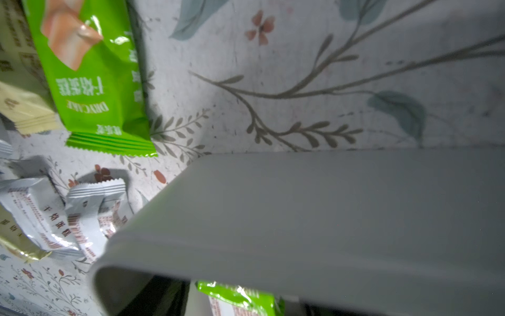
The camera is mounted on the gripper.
Does reaching the green packet at <81, 31> mean moving the hand left or right?
Answer: Left.
In the image seen by the wrist camera, must the arm shift upward or downward to aim at the green packet at <81, 31>?
Answer: Up.
Let me know the depth of the green packet at <81, 31>.
Answer: 2.9 inches.
